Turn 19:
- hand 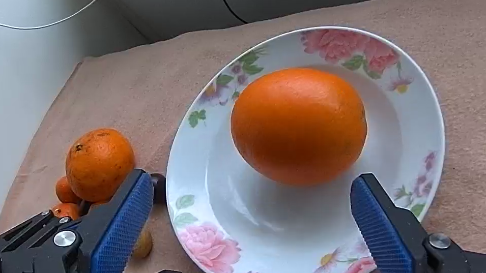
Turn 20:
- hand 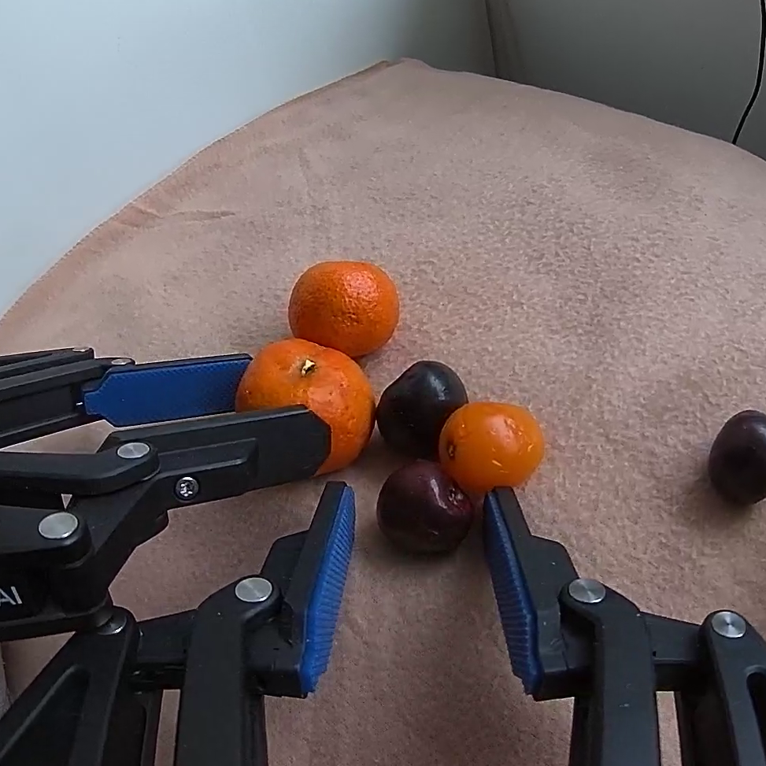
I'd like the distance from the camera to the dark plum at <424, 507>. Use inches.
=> The distance from the camera to the dark plum at <424, 507> comes out to 4.4 inches.
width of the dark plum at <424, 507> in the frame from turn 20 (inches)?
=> Side to side, the width of the dark plum at <424, 507> in the frame from turn 20 is about 1.0 inches.
